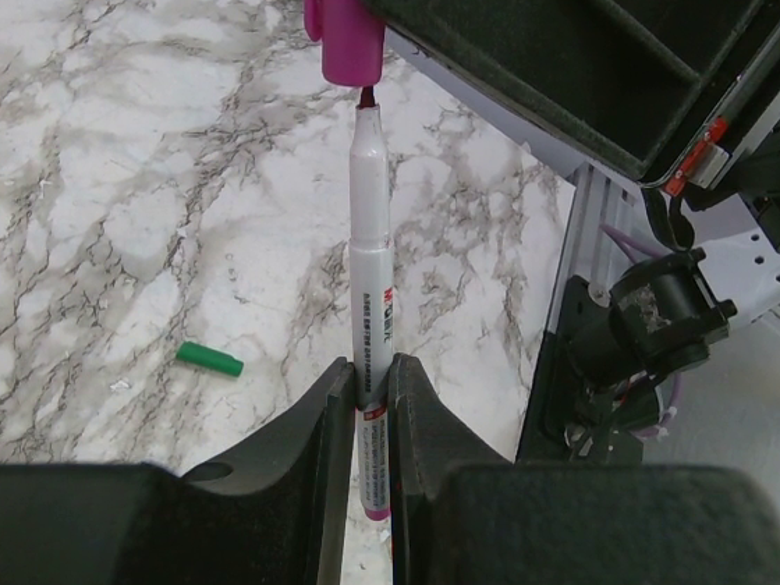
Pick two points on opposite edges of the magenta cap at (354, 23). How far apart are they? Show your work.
Real span ≈ 1.4 cm
Edges: (305, 23), (383, 23)
Span in the image = 383 - 305 = 78 px
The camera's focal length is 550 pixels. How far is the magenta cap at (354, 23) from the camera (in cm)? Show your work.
Distance = focal length · real span / span in the image = 550 · 1.4 / 78 = 9.9 cm
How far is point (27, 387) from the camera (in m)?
0.300
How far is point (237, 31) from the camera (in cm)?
52.5
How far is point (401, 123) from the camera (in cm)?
57.9
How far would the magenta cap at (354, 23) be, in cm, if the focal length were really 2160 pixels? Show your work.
Distance = focal length · real span / span in the image = 2160 · 1.4 / 78 = 38.8 cm
